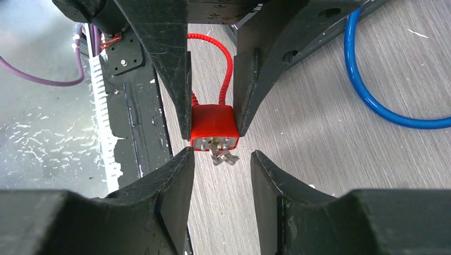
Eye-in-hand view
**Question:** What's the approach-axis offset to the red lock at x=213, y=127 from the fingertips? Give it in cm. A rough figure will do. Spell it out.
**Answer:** Two centimetres.

